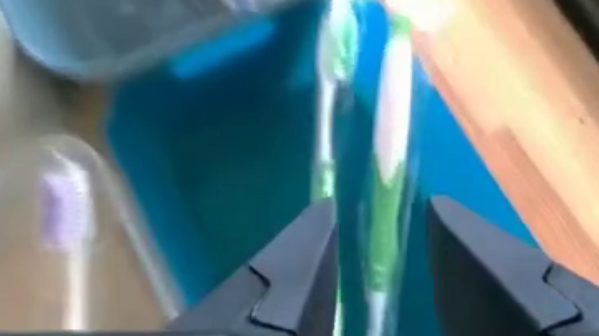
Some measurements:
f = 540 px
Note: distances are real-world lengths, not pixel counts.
The spot at (512, 164) and the spot at (383, 103) are 10.0cm apart.
As far as I can tell, the spot at (166, 257) is 20.1cm from the camera.
The distance from the camera to the spot at (273, 121) exceeds that to the spot at (383, 103) by 5.8cm.
The spot at (512, 164) has a depth from the camera of 27.6cm.
The spot at (96, 244) is at a depth of 21.3cm.
